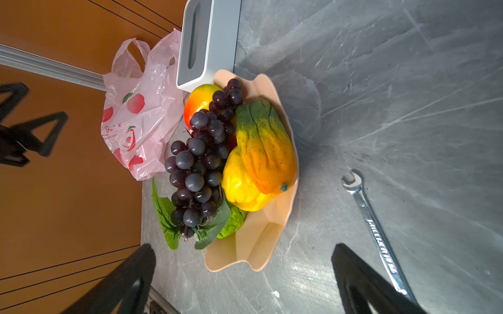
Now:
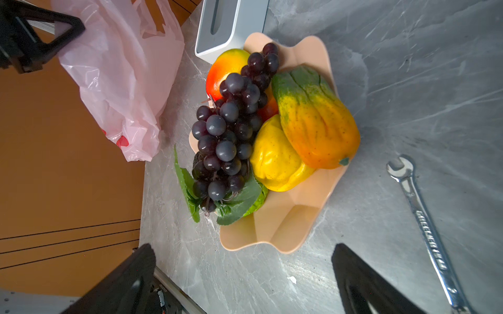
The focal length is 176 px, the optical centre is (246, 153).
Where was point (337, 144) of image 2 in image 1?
[275, 173]
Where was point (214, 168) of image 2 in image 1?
[187, 198]
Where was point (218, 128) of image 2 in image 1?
[186, 163]
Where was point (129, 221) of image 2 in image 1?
[131, 247]
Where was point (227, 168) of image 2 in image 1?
[198, 196]
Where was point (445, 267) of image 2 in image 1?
[395, 270]
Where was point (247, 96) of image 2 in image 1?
[212, 130]
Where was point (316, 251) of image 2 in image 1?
[293, 264]
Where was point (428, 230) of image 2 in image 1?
[379, 237]
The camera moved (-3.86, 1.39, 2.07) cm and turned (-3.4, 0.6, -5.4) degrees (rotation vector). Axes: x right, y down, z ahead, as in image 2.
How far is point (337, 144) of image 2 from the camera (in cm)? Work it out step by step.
Same point in image 1: (275, 173)
Lens distortion: small
With the camera's turn undone = (275, 173) rotated by (3.4, -0.6, 5.4) degrees = (271, 165)
Shift in x = 271 - 337 = -66 px
Pixels from centre = 271 - 246 = 25 px
Depth = (focal length * move right - pixels from centre * move ahead) / shift = (176 * (-3.86) - 25 * 2.07) / (-66) = (-679.36 - 51.75) / (-66) = -731.11 / (-66) = 11.1 cm
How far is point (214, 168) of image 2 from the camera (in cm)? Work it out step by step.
Same point in image 1: (187, 198)
Lens distortion: small
With the camera's turn undone = (187, 198) rotated by (3.4, -0.6, 5.4) degrees = (182, 181)
Shift in x = 182 - 214 = -32 px
Pixels from centre = 182 - 246 = -64 px
Depth = (focal length * move right - pixels from centre * move ahead) / shift = (176 * (-3.86) - (-64) * 2.07) / (-32) = (-679.36 - (-132.48)) / (-32) = -546.88 / (-32) = 17.1 cm
